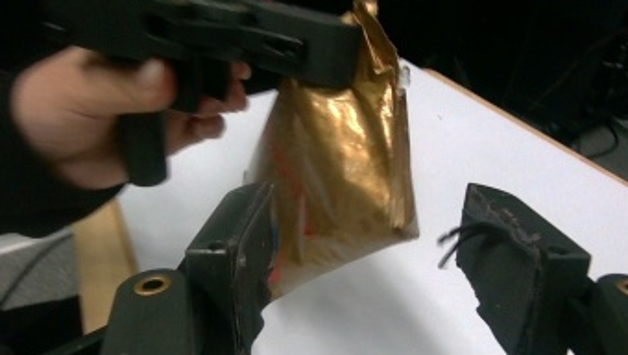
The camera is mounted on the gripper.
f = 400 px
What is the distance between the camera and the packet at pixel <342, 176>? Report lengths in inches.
About 6 inches from the camera.
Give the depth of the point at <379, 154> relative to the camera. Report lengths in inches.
6 inches, roughly.
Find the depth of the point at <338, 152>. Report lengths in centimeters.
Looks like 15 centimeters.
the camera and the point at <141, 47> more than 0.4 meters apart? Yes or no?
no
